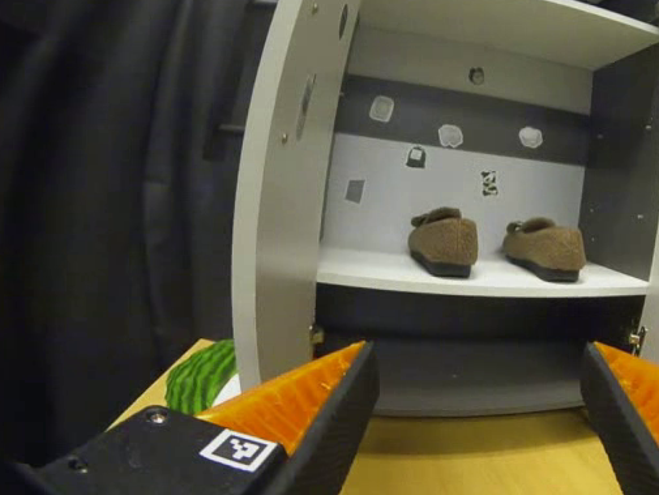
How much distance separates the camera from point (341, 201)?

75.3 centimetres

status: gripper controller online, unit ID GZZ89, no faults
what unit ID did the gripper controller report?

GZZ89

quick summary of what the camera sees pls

A gripper with orange finger pads faces an open white and grey cabinet with a pair of brown shoes on its shelf and stickers on its back panel.

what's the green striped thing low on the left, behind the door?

It looks like a watermelon, or something made to look like one.

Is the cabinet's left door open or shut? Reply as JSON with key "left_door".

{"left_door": "open"}

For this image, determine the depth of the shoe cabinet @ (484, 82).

66.6 centimetres

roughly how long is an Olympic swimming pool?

50 metres

